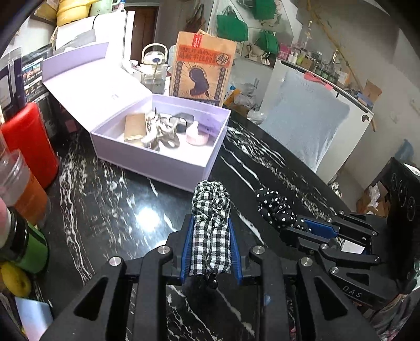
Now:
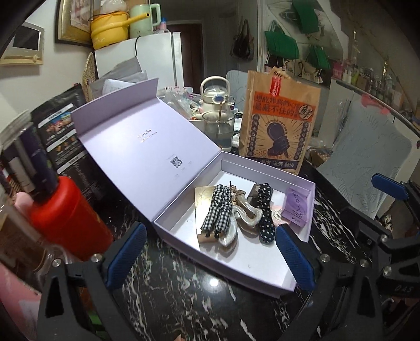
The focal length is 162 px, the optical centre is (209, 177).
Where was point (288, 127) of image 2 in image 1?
[207, 71]
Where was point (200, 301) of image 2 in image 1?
[125, 199]
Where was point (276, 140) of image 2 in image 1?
[197, 82]
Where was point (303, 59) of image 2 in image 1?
[252, 43]
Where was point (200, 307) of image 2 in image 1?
[124, 203]
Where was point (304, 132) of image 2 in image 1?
[221, 75]
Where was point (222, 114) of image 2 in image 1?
[157, 71]
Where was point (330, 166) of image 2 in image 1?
[265, 127]
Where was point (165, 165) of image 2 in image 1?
[105, 98]
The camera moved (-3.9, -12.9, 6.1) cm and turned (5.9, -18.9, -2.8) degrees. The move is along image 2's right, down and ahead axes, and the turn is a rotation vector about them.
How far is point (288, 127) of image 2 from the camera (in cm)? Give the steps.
Same point in image 1: (207, 71)
Lens distortion: too large to triangulate
Depth ≈ 29.5 cm
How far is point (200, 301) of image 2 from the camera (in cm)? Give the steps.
Same point in image 1: (125, 199)
Lens distortion: too large to triangulate
Depth ≈ 18.3 cm
